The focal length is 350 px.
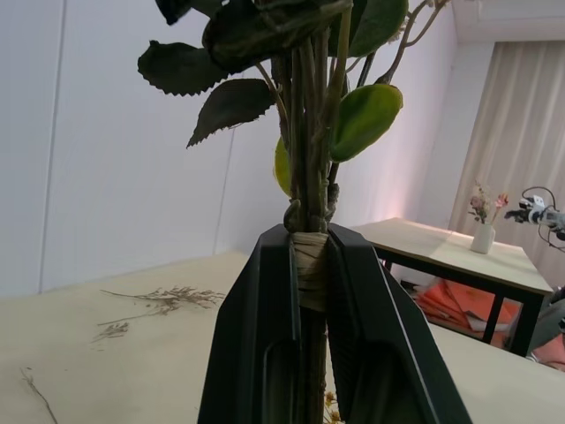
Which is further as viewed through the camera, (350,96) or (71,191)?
(71,191)

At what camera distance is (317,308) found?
83mm

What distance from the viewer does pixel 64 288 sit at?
18.99 inches

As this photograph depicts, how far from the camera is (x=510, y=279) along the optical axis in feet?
3.30

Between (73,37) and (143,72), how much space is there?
45.7 cm

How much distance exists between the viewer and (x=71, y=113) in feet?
1.56

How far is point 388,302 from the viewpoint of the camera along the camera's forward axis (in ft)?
0.21

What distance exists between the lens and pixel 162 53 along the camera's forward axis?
0.10m

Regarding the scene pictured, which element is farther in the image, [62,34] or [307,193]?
[62,34]

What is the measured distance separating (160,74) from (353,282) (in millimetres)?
80

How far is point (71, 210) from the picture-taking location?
1.684ft

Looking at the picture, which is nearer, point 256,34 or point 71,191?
point 256,34

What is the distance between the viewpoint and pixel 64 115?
1.536 ft

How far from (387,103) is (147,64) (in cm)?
6.9

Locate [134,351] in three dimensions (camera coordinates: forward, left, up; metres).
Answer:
(0.387, 0.164, -0.156)

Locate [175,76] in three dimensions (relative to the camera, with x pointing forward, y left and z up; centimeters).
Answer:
(10.1, 3.1, 4.0)

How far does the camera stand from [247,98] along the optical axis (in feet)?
0.35

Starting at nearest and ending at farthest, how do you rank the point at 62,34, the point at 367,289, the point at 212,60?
1. the point at 367,289
2. the point at 212,60
3. the point at 62,34

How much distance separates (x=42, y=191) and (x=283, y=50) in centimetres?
50.9

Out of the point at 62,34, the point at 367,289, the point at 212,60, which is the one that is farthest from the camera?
the point at 62,34

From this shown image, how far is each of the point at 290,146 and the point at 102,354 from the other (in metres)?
0.38

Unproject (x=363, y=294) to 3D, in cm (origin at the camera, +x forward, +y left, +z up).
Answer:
(6.6, -1.6, -1.6)
